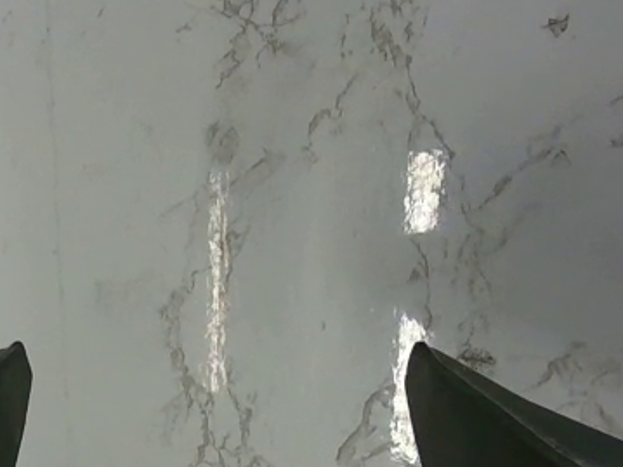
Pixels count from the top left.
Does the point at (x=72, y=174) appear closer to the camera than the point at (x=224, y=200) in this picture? no
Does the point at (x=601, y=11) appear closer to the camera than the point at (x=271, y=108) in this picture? yes
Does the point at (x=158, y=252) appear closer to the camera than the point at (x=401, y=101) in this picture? no
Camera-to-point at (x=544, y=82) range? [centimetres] From the viewpoint of this photo, the point at (x=544, y=82) is 16.2 cm away.
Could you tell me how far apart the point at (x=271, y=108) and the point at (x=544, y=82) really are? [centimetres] From the point at (x=271, y=108) to the point at (x=544, y=82) it is 7.3 cm.
